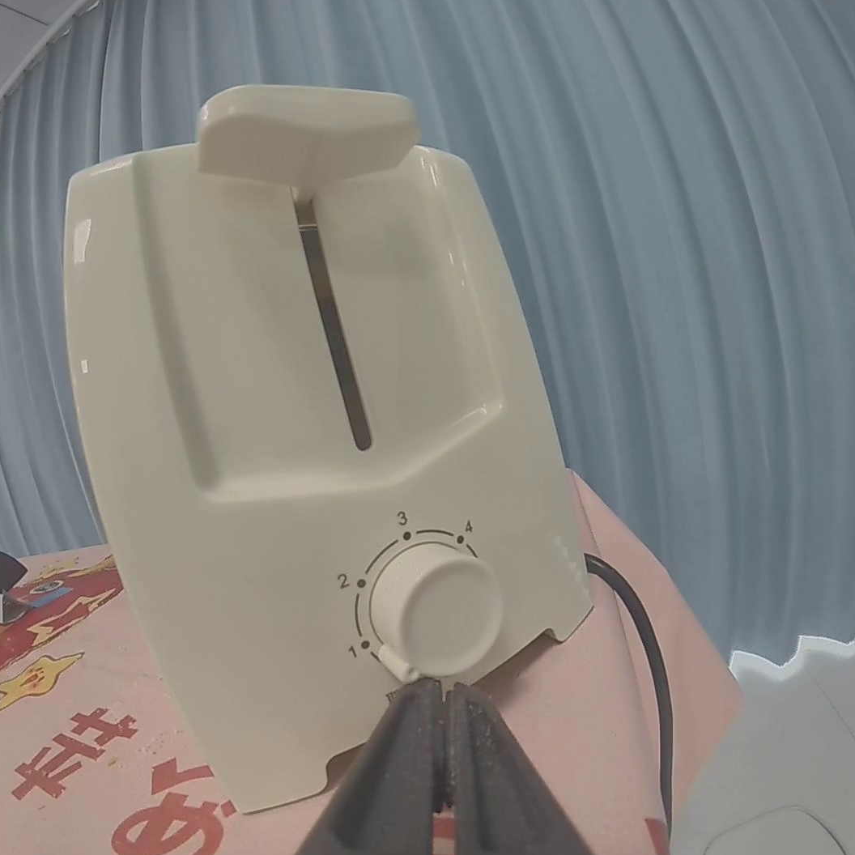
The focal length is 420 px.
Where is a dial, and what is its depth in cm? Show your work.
Position in the image: (427, 610)
Edges: (368, 611), (503, 611)
Apparent size = 503 − 368 = 135 px
Physical size ≈ 3.0 cm
Depth = focal length × physical size ÷ apparent size = 420 × 3.0 ÷ 135 = 9.3 cm
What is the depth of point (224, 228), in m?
0.079
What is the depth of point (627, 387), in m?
0.800
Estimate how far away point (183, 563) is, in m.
0.075
